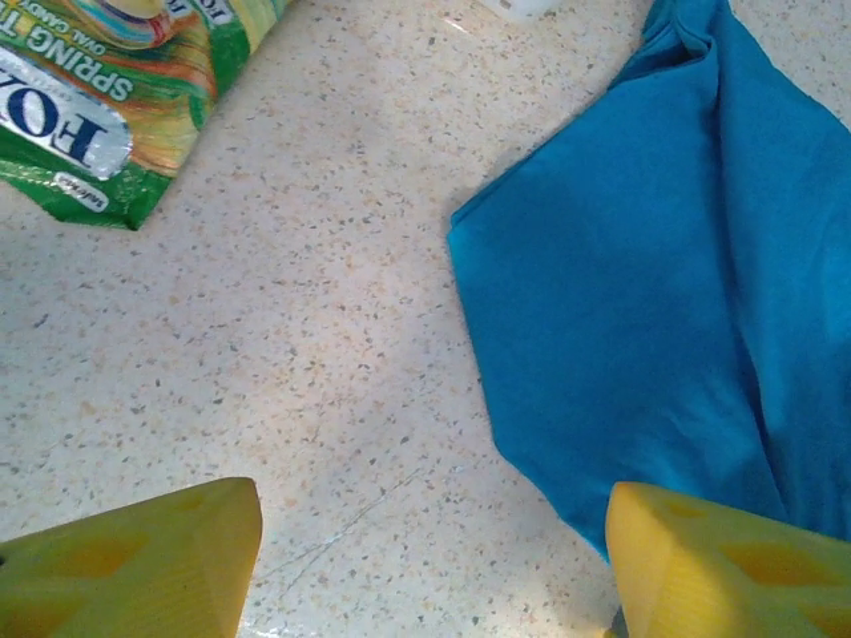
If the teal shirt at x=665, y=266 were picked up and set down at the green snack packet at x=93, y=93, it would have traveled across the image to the left.
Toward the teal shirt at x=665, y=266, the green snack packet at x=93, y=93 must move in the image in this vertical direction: down.
